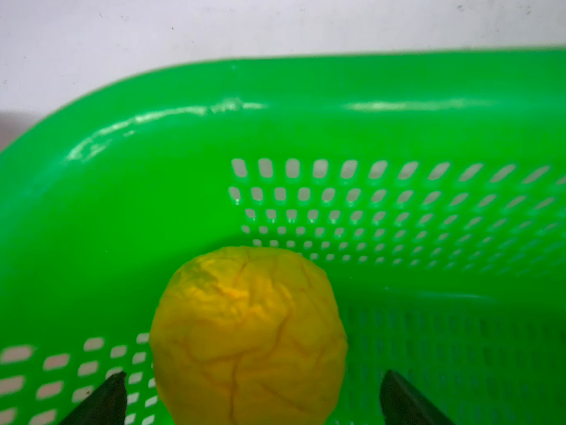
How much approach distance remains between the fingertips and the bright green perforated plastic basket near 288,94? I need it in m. 0.006
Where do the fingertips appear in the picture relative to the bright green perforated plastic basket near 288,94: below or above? below
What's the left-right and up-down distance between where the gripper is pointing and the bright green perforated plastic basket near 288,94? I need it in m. 0.008 to the right, 0.085 up
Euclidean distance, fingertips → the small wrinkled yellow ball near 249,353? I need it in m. 0.028
